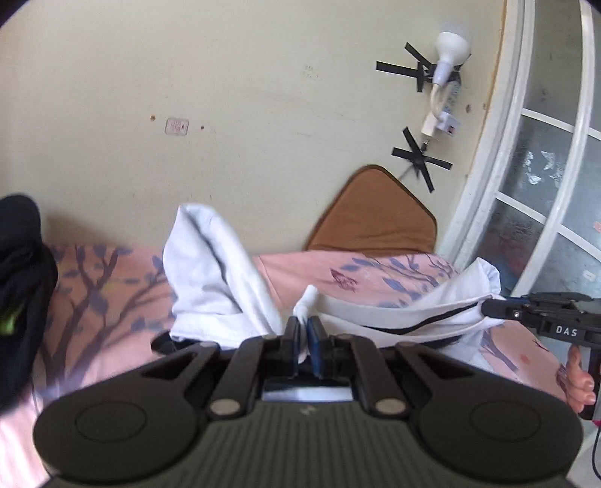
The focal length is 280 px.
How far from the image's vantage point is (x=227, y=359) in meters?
0.085

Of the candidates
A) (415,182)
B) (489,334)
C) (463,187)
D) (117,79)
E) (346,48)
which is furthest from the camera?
(463,187)

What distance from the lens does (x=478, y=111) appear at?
609mm

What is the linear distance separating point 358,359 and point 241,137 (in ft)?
1.352

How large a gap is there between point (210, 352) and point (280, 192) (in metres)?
0.432

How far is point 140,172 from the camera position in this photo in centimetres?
36.0

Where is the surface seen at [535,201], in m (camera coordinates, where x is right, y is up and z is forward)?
(0.631, 0.151, 0.569)

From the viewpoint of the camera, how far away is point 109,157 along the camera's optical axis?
323 millimetres

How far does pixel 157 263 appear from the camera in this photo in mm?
403

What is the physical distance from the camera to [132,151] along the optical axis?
0.337 metres

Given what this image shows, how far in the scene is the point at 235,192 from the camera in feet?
1.484

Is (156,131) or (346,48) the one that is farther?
(346,48)

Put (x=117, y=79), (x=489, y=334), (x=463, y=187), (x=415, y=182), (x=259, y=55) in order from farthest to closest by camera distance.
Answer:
(x=463, y=187), (x=415, y=182), (x=489, y=334), (x=259, y=55), (x=117, y=79)

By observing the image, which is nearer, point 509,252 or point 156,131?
point 156,131

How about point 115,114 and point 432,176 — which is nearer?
point 115,114

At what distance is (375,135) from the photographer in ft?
1.685

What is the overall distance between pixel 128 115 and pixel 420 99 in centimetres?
57.0

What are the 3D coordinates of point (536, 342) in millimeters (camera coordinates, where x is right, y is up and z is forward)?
(517, -196, 444)

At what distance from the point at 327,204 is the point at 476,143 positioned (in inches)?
20.79

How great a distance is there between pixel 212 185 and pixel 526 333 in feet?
2.352

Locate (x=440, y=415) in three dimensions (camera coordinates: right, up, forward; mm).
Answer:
(31, -37, 51)

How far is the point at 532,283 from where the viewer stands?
1.811ft

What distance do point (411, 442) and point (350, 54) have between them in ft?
1.771
